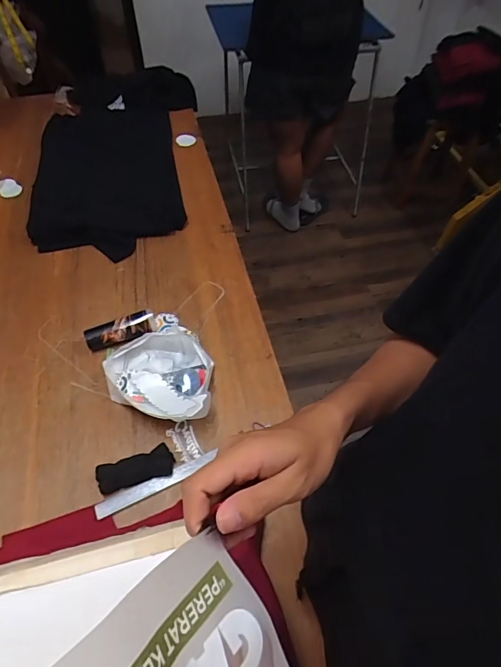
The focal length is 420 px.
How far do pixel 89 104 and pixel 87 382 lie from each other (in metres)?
0.96

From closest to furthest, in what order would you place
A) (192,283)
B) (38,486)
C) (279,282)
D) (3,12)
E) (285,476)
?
(285,476)
(38,486)
(192,283)
(3,12)
(279,282)

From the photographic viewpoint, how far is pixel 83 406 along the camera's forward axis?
0.80 metres

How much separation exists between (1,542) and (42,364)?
325 millimetres

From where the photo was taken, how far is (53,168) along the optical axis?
51.05 inches

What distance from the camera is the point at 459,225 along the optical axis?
6.633 ft

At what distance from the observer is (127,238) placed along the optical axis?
3.346ft

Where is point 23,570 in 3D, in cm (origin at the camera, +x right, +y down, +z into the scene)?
(-27.8, 29.0, 51.1)

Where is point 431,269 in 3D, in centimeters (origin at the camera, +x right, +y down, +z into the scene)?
(16.8, -6.0, 38.9)

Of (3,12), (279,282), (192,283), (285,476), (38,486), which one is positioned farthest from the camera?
(279,282)

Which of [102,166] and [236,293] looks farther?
[102,166]

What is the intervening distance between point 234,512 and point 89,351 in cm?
69.4

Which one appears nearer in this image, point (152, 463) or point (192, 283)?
point (152, 463)

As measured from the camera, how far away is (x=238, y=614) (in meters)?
0.24

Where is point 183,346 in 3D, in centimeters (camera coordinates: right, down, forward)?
(-13.7, 2.7, 86.1)

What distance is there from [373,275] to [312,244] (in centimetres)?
35.1

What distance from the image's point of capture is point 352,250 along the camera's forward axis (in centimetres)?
220.8

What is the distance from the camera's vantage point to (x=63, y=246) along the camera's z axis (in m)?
1.03

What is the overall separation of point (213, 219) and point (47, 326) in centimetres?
49.4

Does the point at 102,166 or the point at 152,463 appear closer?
the point at 152,463

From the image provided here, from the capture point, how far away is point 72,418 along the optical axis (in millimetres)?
791

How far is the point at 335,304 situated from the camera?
197.7 cm

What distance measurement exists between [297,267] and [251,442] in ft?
6.14
